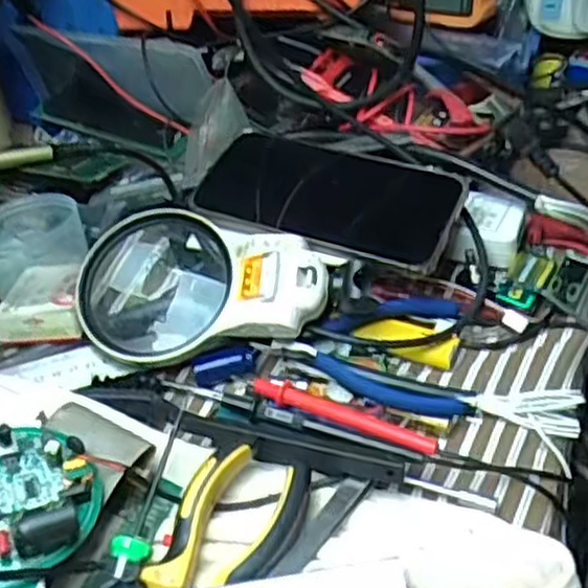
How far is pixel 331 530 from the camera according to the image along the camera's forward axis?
14.74 inches

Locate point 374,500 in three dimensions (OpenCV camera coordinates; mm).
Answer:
(39, 102, 397)

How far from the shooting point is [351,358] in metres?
0.471

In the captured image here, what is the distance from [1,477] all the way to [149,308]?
0.181 metres

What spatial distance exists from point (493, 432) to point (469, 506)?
0.173 feet

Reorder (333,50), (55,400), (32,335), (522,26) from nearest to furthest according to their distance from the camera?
(55,400) < (32,335) < (333,50) < (522,26)

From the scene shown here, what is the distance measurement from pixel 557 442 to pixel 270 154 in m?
0.260

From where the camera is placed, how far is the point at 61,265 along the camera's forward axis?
51.8 centimetres

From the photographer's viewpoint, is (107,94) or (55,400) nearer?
(55,400)

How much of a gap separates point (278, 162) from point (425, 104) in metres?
0.115

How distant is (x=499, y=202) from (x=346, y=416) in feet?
0.626

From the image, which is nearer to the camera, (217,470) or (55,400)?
(217,470)

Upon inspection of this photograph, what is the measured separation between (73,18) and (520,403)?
0.442m

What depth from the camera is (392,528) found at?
0.383 metres

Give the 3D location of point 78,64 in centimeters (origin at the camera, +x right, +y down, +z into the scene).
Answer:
(-16.0, -17.1, 58.6)

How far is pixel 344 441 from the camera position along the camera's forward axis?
40.2cm

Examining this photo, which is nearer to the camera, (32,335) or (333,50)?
(32,335)

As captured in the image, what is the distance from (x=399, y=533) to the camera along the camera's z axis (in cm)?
38.0

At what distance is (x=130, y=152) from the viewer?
581 mm

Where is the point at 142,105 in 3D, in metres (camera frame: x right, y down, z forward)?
(-0.109, -0.137, 0.571)

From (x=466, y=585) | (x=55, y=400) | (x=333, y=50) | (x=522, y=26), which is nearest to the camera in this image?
(x=466, y=585)

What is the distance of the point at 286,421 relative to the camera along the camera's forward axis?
412 millimetres

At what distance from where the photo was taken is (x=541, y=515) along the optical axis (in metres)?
0.401
